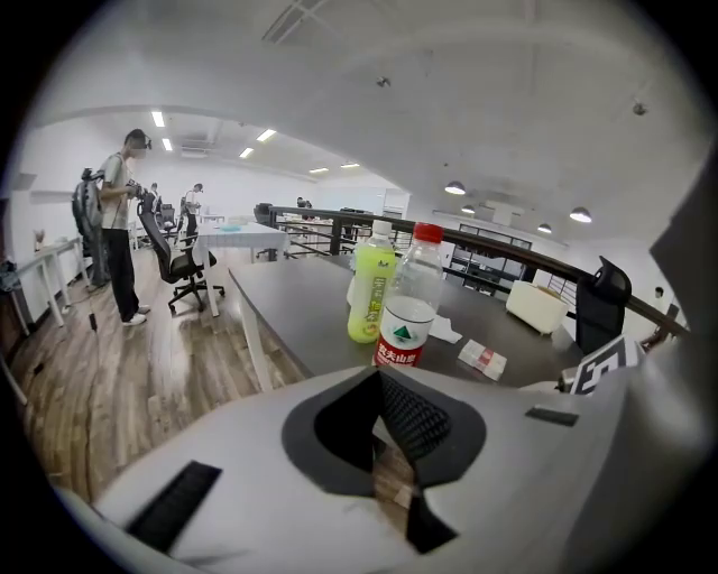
From where the picture was taken, the spot at pixel (327,358) is about 28 centimeters away.
The spot at pixel (514,224) and the spot at pixel (478,348) are 650 centimeters apart.
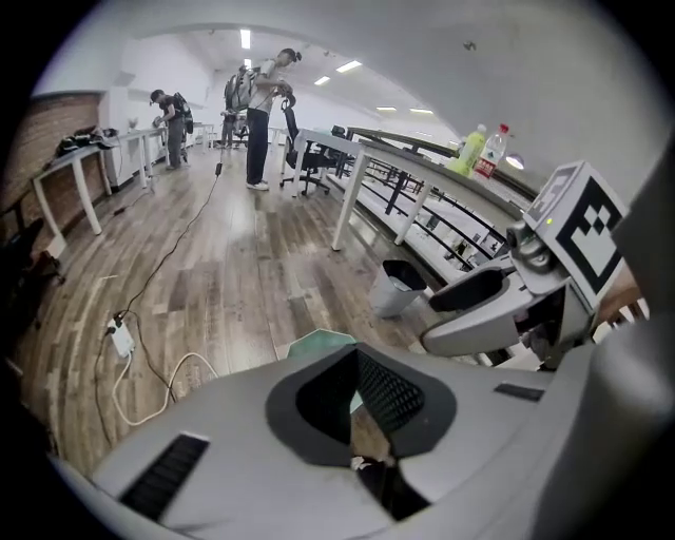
From where the picture was taken, the spot at pixel (437,270) is about 127 centimeters away.
The spot at pixel (333,227) and the spot at pixel (243,162) are 253 centimeters apart.
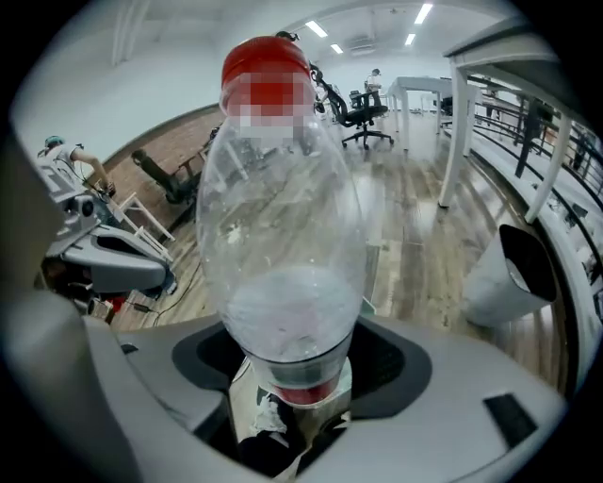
From where the picture was taken, the spot at pixel (383,127) is about 194 centimeters away.
The spot at pixel (234,147) and the spot at pixel (373,234) are 68 centimeters apart.
